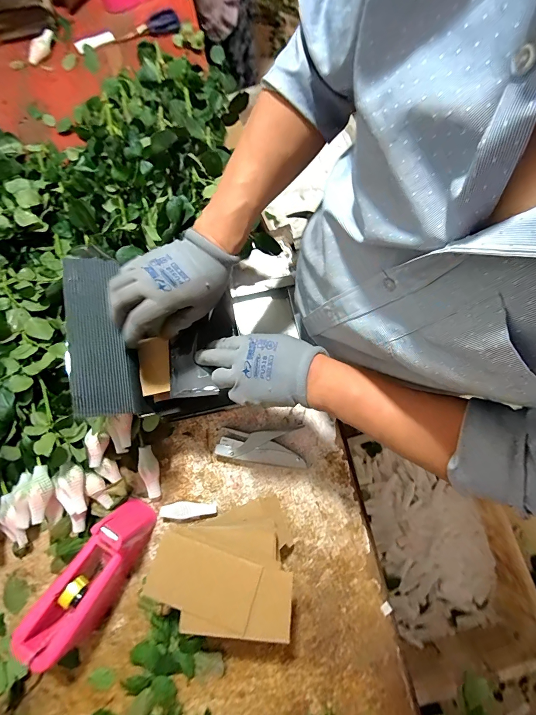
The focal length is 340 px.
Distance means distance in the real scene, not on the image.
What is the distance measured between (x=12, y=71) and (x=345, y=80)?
0.972 meters

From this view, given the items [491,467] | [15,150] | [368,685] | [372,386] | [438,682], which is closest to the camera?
[491,467]

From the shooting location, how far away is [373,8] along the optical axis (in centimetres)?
19.5

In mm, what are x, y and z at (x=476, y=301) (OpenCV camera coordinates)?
(135, -36, 217)

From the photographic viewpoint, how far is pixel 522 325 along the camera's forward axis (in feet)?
0.637

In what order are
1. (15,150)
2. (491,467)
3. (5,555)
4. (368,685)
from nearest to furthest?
(491,467) < (368,685) < (5,555) < (15,150)

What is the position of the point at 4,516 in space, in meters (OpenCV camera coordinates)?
(-0.411, 0.248, 0.524)

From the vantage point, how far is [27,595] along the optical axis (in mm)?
538

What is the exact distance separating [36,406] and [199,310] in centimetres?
34.0

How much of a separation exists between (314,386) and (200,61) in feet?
3.050

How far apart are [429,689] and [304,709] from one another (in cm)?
63.0

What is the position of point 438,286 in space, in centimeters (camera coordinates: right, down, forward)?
(12.5, -5.2, 24.7)

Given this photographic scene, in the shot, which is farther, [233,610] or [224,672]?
[224,672]

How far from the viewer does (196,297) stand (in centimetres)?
38.2

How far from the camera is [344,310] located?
340 millimetres

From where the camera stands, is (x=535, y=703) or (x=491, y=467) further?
(x=535, y=703)

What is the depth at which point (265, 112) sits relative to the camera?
1.204ft

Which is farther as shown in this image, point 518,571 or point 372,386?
point 518,571

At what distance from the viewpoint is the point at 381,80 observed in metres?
0.216

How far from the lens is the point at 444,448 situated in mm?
314

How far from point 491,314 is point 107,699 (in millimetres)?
725

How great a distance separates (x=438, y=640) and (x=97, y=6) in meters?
2.019

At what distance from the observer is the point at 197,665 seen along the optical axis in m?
0.500
